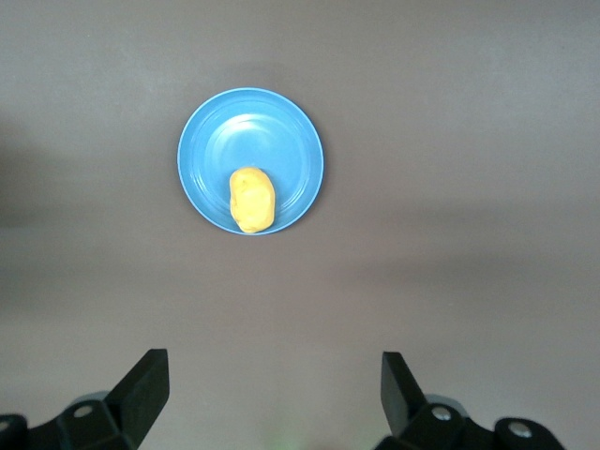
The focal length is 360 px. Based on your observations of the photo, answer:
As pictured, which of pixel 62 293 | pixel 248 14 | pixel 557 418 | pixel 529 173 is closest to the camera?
pixel 248 14

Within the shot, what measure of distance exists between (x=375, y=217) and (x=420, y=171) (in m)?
0.09

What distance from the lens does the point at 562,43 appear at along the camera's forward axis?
1.558 ft

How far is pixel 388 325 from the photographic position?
0.58m

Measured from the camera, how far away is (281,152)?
0.51 m

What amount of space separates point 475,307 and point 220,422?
18.60 inches

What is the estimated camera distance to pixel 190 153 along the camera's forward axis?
504mm

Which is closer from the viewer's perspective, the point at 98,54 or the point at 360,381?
the point at 98,54

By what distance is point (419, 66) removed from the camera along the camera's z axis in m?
0.48

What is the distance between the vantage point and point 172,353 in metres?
0.60

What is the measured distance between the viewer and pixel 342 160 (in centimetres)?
51.6

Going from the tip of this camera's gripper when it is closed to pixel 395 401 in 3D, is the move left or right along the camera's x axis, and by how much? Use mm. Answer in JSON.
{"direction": "right", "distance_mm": 43}

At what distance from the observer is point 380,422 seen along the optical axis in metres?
0.62

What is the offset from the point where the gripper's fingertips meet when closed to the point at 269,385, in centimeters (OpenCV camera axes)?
(-4.5, 20.9, 44.6)

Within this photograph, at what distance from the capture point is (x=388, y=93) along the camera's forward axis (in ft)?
1.62

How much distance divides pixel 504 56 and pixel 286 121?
304 mm

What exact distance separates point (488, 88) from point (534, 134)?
94 mm

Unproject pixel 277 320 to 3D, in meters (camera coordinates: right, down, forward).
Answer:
(-0.039, 0.150, 0.579)

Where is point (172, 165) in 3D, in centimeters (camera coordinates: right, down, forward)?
(-18.7, -8.8, 52.2)

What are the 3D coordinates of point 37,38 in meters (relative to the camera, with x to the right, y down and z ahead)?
(-0.356, -0.253, 0.484)

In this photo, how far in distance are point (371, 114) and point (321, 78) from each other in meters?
0.09

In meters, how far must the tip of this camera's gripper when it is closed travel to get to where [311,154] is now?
0.38

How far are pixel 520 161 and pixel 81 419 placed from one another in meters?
0.57

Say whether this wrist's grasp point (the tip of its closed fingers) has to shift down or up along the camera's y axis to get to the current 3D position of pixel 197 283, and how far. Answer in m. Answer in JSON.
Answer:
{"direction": "down", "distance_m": 0.029}

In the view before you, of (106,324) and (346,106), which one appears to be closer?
(346,106)

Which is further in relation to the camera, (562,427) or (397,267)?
(562,427)

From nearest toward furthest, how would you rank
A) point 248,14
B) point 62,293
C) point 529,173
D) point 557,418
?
point 248,14 < point 529,173 < point 62,293 < point 557,418
